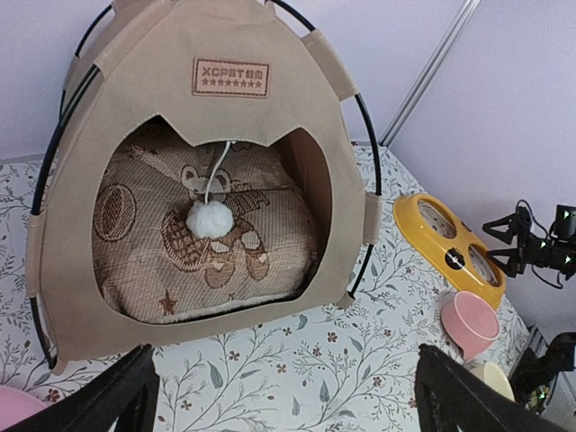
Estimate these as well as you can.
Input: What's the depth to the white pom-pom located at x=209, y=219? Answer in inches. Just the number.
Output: 11.7
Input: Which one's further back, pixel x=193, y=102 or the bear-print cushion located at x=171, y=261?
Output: bear-print cushion located at x=171, y=261
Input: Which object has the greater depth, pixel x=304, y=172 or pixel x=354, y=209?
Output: pixel x=304, y=172
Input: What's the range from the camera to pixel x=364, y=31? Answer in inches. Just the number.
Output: 23.2
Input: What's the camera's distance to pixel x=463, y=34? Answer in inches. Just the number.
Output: 26.5
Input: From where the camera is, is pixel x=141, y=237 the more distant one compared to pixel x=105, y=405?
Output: yes
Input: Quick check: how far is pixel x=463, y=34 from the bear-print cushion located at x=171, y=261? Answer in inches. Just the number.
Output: 36.1
